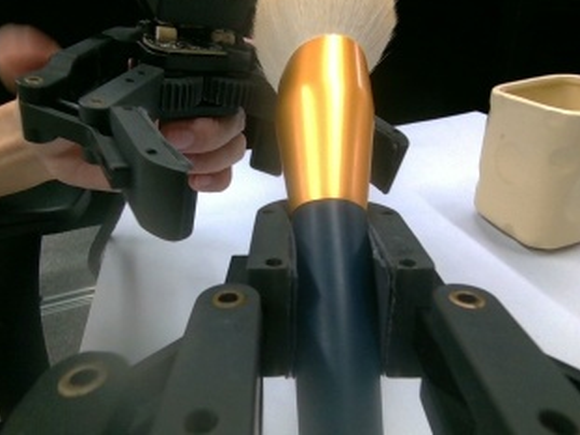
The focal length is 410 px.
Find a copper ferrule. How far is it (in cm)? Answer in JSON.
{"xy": [325, 127], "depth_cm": 8.9}
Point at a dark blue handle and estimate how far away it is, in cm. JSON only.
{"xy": [334, 303], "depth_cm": 7.6}
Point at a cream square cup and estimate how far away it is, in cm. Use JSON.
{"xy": [562, 159], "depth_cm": 26.0}
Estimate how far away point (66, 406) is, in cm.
5.0
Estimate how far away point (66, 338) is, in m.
1.17
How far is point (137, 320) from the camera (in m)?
0.28
